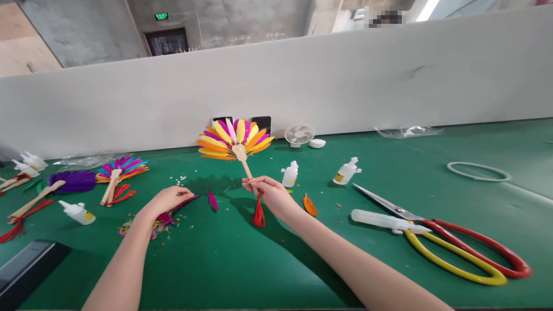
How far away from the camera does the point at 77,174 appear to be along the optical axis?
0.36 m

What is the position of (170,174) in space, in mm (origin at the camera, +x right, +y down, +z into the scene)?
(-335, 80, 457)

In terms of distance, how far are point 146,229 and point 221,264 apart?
0.15 metres

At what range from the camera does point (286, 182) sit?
0.46 m

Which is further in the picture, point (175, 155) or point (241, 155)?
point (175, 155)

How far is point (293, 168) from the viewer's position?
0.43 m

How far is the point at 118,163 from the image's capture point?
0.42 meters

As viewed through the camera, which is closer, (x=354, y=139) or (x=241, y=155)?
(x=241, y=155)

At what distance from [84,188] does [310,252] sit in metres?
0.65

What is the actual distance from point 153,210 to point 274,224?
24.5 centimetres

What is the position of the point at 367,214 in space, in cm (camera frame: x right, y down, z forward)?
(15.7, 14.9, 38.7)

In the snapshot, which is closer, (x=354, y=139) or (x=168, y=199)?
(x=168, y=199)

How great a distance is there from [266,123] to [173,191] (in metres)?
0.48

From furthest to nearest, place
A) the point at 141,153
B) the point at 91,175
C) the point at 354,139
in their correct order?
the point at 354,139 > the point at 141,153 > the point at 91,175

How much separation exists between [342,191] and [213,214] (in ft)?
1.07

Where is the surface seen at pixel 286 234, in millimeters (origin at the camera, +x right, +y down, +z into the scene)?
(19, 200, 333)

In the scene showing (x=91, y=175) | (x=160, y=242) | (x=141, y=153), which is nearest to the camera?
(x=160, y=242)

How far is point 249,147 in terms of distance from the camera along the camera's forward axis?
37.9 cm

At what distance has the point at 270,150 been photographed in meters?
0.68

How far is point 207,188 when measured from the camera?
0.42m

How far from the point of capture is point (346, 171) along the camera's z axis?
0.48 metres

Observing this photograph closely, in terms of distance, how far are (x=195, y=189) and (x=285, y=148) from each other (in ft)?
1.36

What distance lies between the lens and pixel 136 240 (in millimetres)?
196
